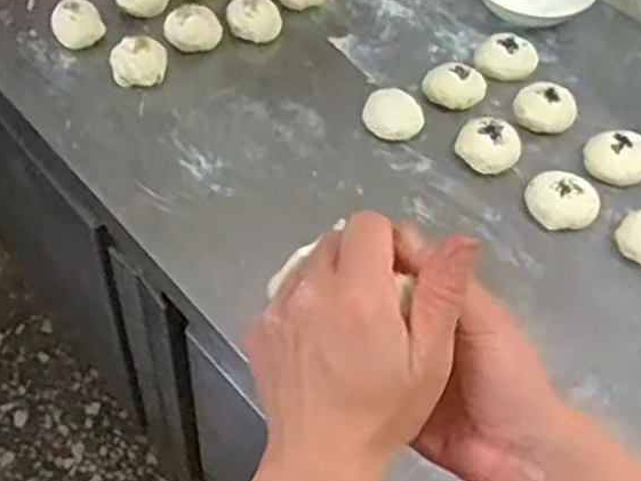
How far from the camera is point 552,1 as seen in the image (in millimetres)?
1127

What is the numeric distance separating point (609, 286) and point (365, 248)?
0.59 m

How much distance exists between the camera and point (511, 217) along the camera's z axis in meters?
0.91

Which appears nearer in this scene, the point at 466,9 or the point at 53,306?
the point at 466,9

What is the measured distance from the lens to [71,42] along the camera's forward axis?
106.6cm

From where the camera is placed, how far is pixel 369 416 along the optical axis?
341mm

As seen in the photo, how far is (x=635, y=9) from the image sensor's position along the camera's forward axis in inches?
46.85

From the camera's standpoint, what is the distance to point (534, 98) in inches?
40.00

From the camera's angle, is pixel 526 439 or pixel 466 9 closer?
pixel 526 439

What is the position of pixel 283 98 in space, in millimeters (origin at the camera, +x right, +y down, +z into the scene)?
(-47, -181, 1033)

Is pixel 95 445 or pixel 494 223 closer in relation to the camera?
pixel 494 223

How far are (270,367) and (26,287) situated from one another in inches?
59.26

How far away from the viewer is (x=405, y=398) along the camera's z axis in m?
0.34

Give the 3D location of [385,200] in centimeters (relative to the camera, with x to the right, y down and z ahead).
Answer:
(7.5, -4.6, 93.4)

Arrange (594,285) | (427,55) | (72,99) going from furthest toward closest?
(427,55) > (72,99) > (594,285)

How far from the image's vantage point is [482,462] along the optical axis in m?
0.37

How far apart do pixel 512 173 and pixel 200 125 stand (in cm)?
37.6

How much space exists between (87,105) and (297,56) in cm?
29.0

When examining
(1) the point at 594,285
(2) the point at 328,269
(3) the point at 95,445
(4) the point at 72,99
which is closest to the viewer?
(2) the point at 328,269

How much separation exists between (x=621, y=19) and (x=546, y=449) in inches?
38.34

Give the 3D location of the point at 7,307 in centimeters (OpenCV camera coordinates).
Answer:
(-67.5, 14.5, 172.0)

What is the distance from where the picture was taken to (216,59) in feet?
3.52

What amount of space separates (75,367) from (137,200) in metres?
0.89
